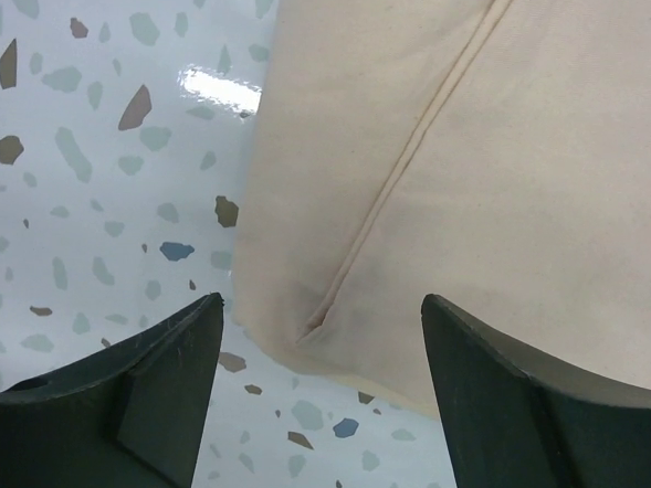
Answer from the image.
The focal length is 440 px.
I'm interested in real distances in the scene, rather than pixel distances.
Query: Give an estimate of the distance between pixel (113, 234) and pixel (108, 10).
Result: About 0.118 m
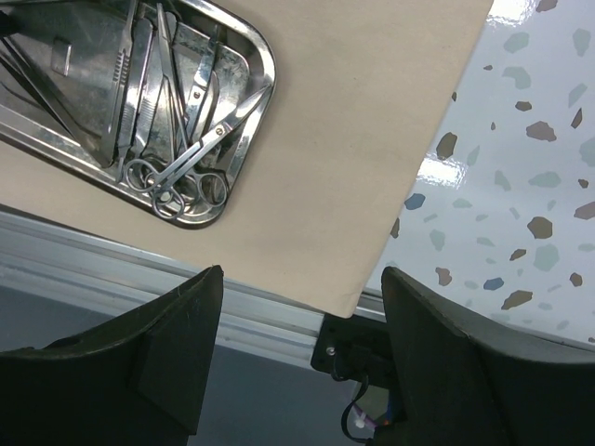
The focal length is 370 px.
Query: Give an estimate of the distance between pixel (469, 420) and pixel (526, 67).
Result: About 0.238 m
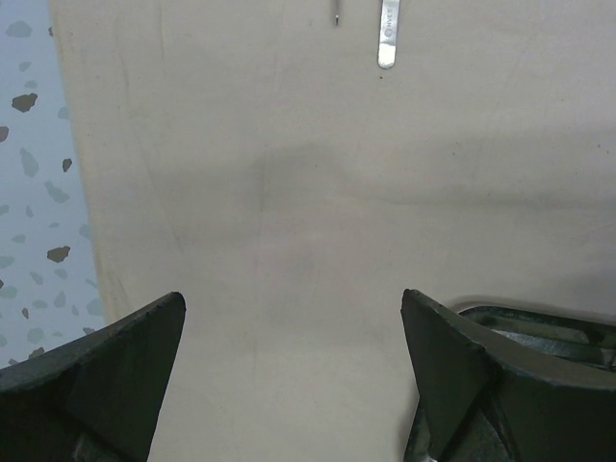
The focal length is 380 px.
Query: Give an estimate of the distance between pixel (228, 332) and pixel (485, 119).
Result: About 0.235 m
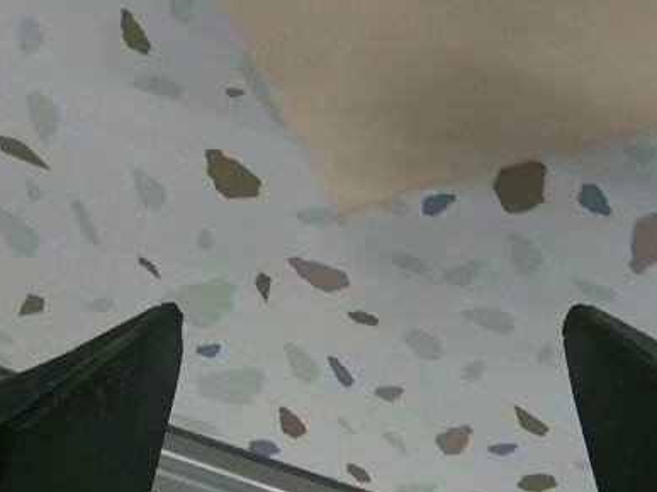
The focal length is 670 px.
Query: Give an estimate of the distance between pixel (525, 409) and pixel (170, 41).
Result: About 0.169 m
